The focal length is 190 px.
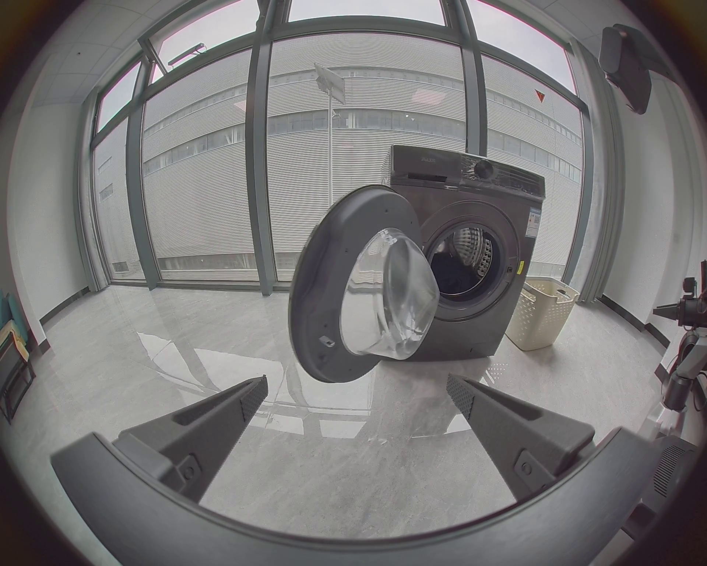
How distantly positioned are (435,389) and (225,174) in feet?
6.059

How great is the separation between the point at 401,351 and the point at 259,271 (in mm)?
1258

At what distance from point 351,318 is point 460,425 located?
606 mm

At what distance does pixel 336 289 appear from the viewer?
290 mm

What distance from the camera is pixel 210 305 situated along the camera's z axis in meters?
1.220

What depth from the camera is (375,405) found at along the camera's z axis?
0.616 meters

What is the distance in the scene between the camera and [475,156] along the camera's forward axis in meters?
0.456

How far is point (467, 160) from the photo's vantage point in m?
0.461

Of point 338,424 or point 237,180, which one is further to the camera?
point 237,180

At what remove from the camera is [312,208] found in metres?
1.267

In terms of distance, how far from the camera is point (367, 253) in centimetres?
32.1

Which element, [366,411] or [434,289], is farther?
[366,411]

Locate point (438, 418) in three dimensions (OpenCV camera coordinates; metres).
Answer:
(0.300, 0.478, 0.547)

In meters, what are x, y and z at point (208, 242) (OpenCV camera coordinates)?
(-1.232, -0.346, 1.377)

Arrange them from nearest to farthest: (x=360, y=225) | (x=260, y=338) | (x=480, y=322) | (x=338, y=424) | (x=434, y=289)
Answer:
1. (x=360, y=225)
2. (x=434, y=289)
3. (x=338, y=424)
4. (x=480, y=322)
5. (x=260, y=338)

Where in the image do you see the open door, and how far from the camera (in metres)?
(353, 288), 0.314 metres

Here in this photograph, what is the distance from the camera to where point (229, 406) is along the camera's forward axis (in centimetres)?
6.2

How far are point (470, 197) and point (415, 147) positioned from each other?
227 millimetres
